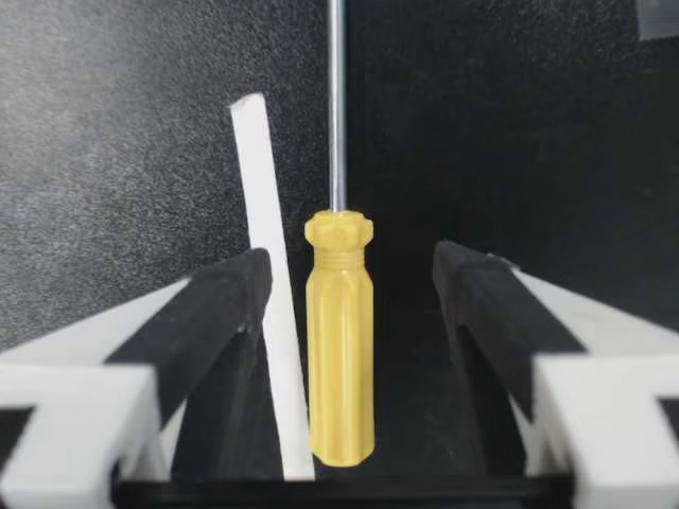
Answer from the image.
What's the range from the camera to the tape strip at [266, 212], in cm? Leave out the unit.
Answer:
18.4
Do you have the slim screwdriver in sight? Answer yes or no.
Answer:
Yes.
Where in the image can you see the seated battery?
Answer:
Not in this picture.
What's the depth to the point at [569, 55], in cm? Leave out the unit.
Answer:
17.3
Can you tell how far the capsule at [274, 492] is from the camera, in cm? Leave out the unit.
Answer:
Not in view.
